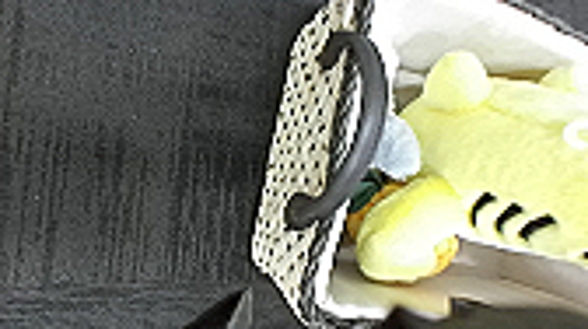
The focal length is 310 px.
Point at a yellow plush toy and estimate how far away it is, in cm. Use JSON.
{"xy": [495, 152], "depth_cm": 22.7}
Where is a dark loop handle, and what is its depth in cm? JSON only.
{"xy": [372, 110], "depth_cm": 16.3}
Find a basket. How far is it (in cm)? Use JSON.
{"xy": [302, 159], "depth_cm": 27.4}
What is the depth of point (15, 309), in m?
0.295
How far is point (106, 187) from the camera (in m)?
0.320
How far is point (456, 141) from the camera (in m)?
0.253
